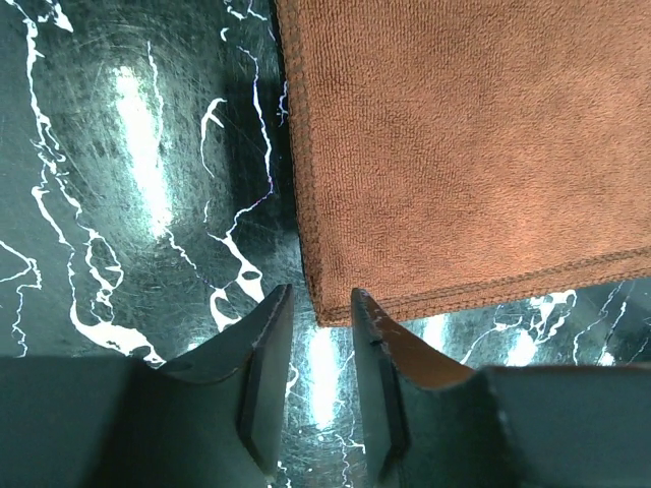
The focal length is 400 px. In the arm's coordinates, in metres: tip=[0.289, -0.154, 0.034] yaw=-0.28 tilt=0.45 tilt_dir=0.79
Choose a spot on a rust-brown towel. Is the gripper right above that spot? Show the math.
Rust-brown towel: pixel (471, 134)
Spot straight below the gripper: (311, 271)
Gap right in the image ~ 0.064 m
Gap up in the image ~ 0.055 m
Image right, in the arm's axes = (cos(yaw), sin(yaw)) = (cos(-0.28), sin(-0.28)) = (0.961, -0.276)
Image up, in the arm's axes = (-sin(yaw), cos(yaw)) = (0.276, 0.961)
Move = gap right * image right + gap up * image up = 0.064 * (0.961, -0.276) + 0.055 * (0.276, 0.961) = (0.077, 0.035) m
New position = tip + move = (0.289, -0.154) + (0.077, 0.035) = (0.366, -0.119) m
Length of the move = sqrt(0.077**2 + 0.035**2) = 0.085 m
Lined up (within 0.02 m)? 0.085 >= 0.02, so no
